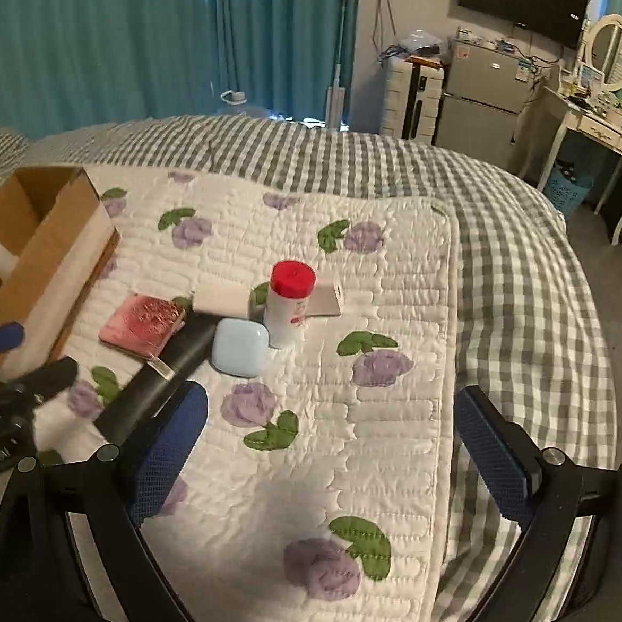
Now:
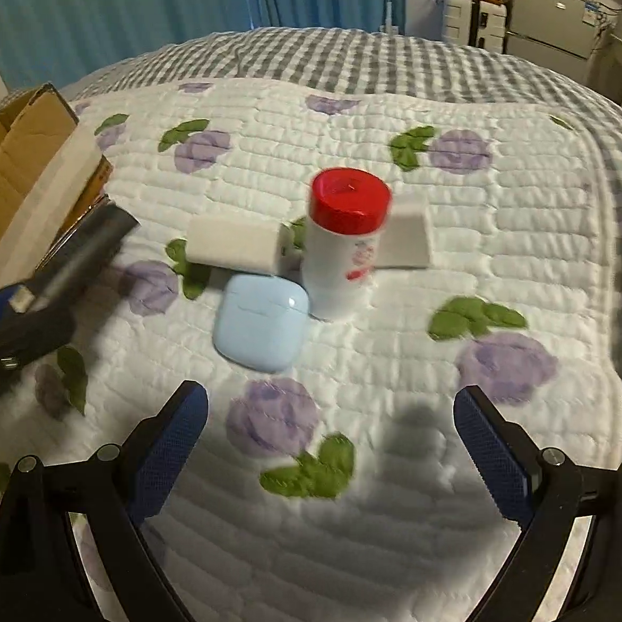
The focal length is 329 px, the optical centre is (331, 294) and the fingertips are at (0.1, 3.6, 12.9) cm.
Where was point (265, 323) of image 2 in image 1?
[243, 348]
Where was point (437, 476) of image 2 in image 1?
[345, 428]
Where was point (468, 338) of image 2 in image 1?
[360, 353]
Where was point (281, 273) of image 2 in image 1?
[251, 318]
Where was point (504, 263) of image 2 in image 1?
[386, 310]
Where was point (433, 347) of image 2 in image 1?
[340, 359]
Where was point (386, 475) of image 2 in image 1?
[317, 431]
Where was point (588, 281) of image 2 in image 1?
[439, 317]
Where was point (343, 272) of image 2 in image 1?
[288, 319]
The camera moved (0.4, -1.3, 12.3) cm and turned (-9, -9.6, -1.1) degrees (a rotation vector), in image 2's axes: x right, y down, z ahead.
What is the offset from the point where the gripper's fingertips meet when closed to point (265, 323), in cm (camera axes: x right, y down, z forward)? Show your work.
Match in image 1: (243, 348)
Lens distortion: too large to triangulate
Depth by eye ≈ 16.2 cm
Right of the camera = (x − centre x) × depth / focal length = (265 − 331) × 16.2 / 329 = -3.2 cm
Down from the camera = (y − centre y) × depth / focal length = (323 − 294) × 16.2 / 329 = 1.4 cm
From the fingertips = (right, down, depth) − fingertips = (-3.2, 1.4, 16.2) − (0.1, 3.6, 12.9) = (-3.3, -2.2, 3.3) cm
Would closing now pinch that exact spot? no
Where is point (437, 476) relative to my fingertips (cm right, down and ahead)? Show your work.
Match in image 1: (345, 428)
Lens distortion: too large to triangulate
Depth by eye ≈ 11.8 cm
Right of the camera ≈ 4.5 cm
Down from the camera ≈ 7.7 cm
From the fingertips = (right, down, depth) − fingertips = (4.5, 7.7, 11.8) − (0.1, 3.6, 12.9) = (4.4, 4.1, -1.1) cm
Would closing now pinch that exact spot? no
